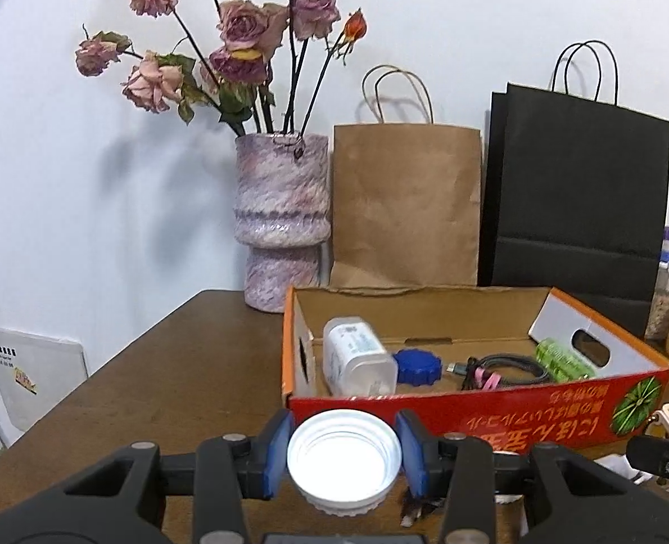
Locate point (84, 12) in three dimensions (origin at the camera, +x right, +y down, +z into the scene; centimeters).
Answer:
(-50.0, -53.6, 61.1)

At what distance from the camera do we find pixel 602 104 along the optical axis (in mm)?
437

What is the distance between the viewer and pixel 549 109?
0.456 m

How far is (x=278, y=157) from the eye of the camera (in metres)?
0.508

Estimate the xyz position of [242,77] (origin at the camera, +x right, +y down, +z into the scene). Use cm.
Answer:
(-10.5, -22.3, 43.6)

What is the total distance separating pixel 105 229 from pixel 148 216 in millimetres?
107

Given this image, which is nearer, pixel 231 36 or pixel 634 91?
pixel 231 36

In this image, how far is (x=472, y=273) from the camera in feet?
1.815

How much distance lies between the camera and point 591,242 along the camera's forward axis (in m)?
0.479

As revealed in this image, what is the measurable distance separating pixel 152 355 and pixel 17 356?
74.3cm

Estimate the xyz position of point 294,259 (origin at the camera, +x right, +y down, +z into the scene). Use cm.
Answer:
(-5.4, -1.7, 56.2)

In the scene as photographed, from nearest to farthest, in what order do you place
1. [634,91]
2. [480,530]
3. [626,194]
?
[480,530], [626,194], [634,91]

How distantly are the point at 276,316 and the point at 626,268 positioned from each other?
49.0 centimetres

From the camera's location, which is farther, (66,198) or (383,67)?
(66,198)

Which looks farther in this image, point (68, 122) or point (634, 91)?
point (68, 122)

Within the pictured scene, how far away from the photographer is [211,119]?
0.639 metres

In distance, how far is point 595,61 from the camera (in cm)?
51.0

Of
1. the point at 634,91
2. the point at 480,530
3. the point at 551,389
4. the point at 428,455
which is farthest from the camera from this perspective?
the point at 634,91

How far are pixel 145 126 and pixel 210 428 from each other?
22.27 inches

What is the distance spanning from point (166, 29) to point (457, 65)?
0.490 metres

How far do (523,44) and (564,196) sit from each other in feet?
0.845

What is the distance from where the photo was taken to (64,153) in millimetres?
693

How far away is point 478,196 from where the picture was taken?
21.41 inches
